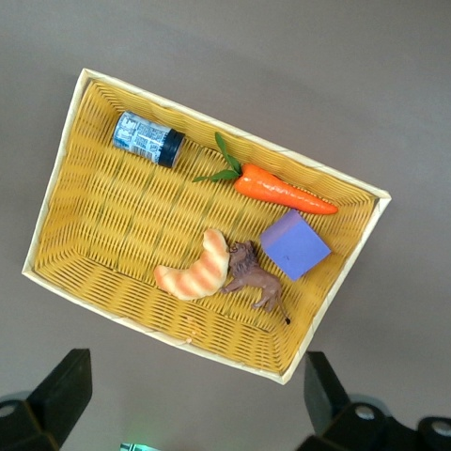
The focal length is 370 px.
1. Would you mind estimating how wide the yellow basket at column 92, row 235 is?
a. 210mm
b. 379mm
b
